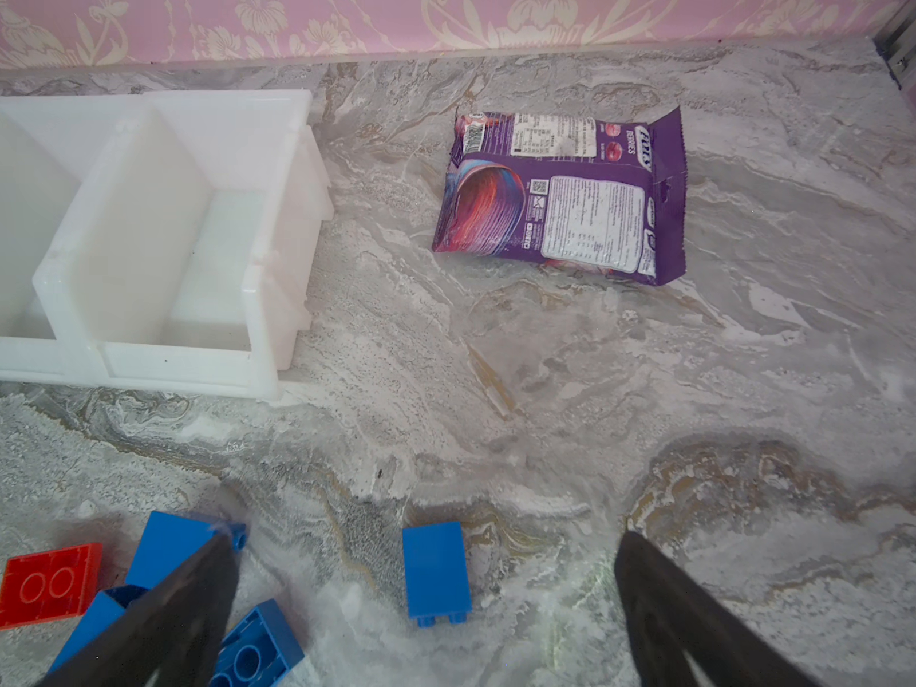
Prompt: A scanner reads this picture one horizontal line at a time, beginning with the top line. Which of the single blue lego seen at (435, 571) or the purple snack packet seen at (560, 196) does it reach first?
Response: The purple snack packet.

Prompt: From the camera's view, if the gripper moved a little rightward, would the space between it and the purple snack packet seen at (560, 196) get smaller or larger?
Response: Smaller.

